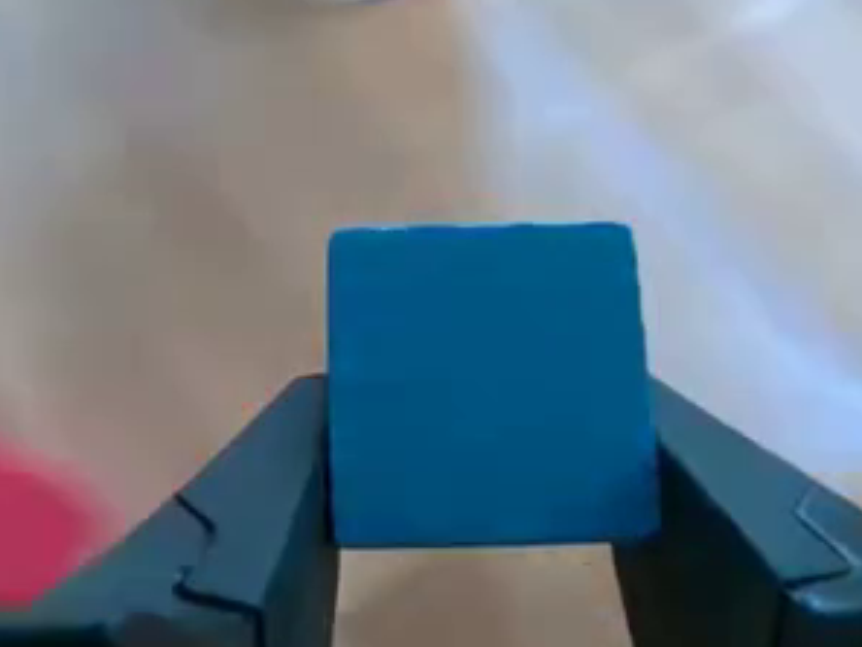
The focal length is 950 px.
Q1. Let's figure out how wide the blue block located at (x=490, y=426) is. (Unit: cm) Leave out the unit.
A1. 2.9

